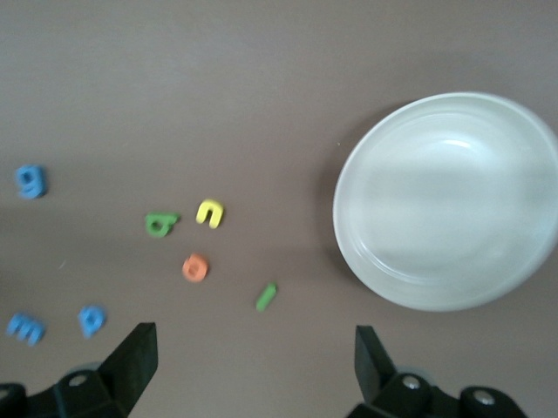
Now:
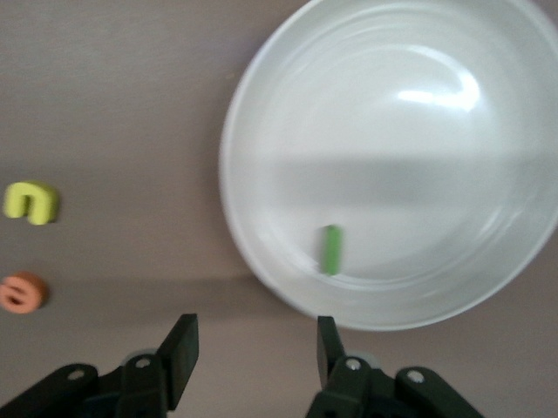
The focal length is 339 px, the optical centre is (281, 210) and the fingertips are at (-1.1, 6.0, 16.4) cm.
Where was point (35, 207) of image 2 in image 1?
[211, 217]
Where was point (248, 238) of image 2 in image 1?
[338, 224]
